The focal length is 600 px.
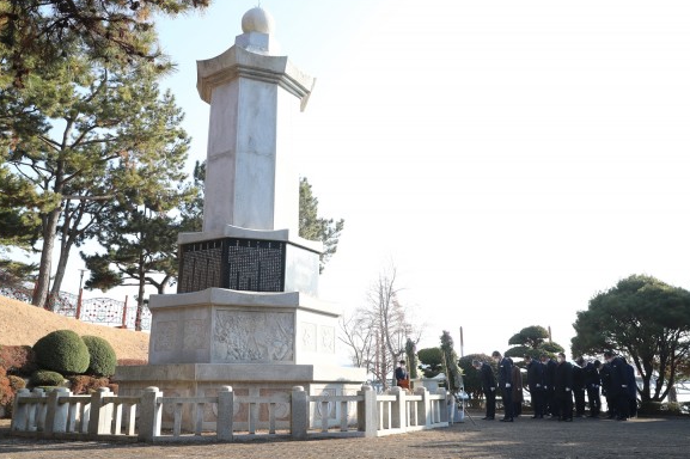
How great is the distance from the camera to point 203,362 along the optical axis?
11.1m

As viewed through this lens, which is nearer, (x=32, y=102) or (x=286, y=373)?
(x=286, y=373)

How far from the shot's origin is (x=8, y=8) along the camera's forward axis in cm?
707

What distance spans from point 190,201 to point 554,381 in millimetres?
21474

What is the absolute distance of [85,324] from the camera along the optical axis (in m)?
28.4

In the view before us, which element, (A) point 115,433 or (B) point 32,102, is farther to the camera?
(B) point 32,102

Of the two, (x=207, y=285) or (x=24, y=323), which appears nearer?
(x=207, y=285)

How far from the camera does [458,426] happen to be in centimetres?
1315

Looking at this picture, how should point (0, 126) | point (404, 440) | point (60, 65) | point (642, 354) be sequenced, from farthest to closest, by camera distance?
1. point (0, 126)
2. point (642, 354)
3. point (404, 440)
4. point (60, 65)

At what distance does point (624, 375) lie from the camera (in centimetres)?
1587

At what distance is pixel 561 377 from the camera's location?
1563cm

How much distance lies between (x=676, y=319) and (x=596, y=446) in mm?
14130

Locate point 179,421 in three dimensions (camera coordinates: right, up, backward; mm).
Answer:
(-2515, -2926, -9121)

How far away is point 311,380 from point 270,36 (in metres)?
7.96

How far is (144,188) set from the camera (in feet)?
97.0

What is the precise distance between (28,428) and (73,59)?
6.17 m

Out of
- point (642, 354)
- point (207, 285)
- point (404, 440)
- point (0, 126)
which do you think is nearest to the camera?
point (404, 440)

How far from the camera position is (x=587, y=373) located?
17171 mm

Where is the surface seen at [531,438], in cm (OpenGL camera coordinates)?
(308, -345, -984)

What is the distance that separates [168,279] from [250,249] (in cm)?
2419

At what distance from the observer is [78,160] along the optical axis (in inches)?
1073

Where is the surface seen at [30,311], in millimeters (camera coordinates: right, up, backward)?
(-13137, -3424, -25110)

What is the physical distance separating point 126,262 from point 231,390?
86.5ft
